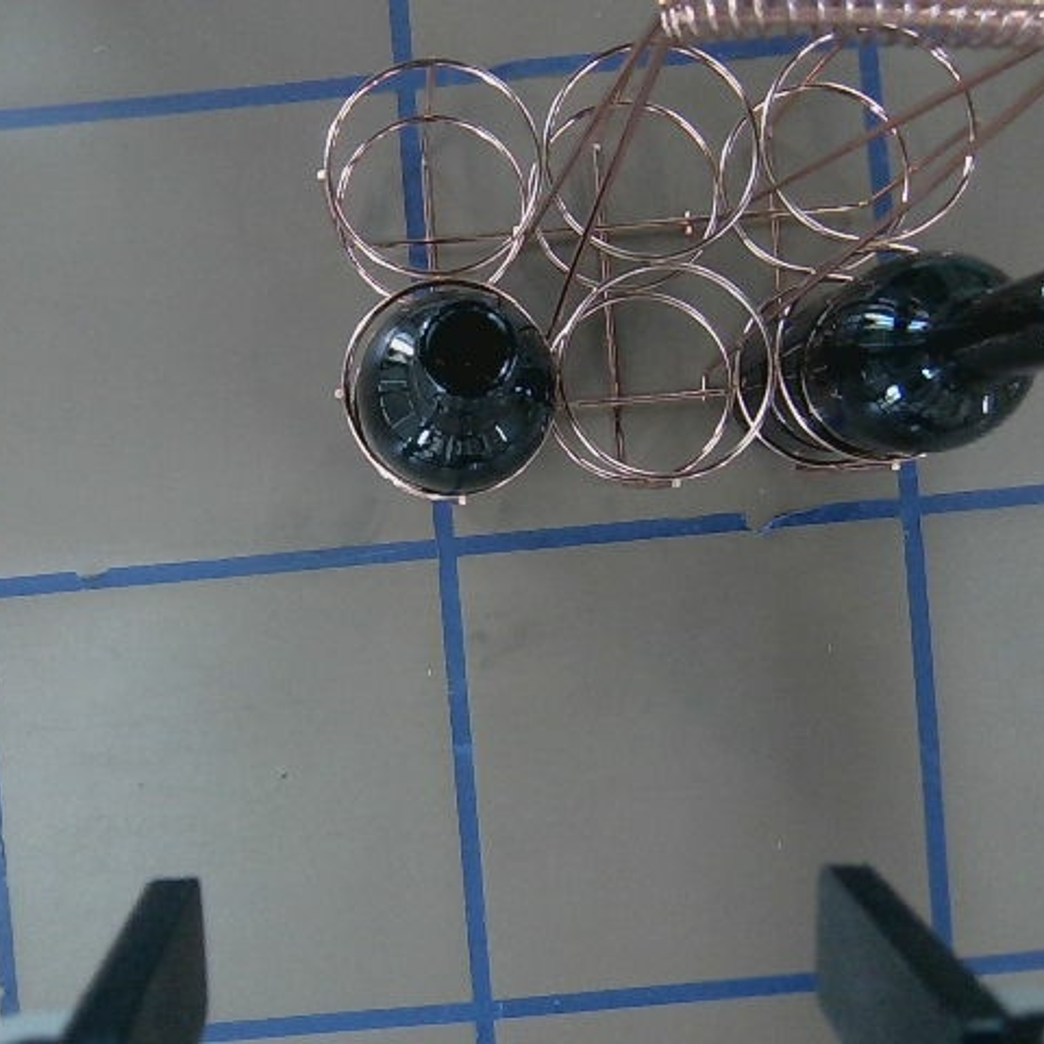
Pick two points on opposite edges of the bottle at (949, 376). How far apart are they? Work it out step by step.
Physical size ≈ 6.7 cm
Endpoints: (949, 255), (949, 449)
Size in the image = 449 - 255 = 194 px
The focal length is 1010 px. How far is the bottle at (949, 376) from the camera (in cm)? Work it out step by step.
Distance = focal length * physical size / size in the image = 1010 * 6.7 / 194 = 34.9 cm
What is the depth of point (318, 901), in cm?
51.9
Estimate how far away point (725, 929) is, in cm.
51.7
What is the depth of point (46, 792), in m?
0.519
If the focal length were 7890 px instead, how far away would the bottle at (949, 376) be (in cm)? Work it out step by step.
Distance = focal length * physical size / size in the image = 7890 * 6.7 / 194 = 272.5 cm
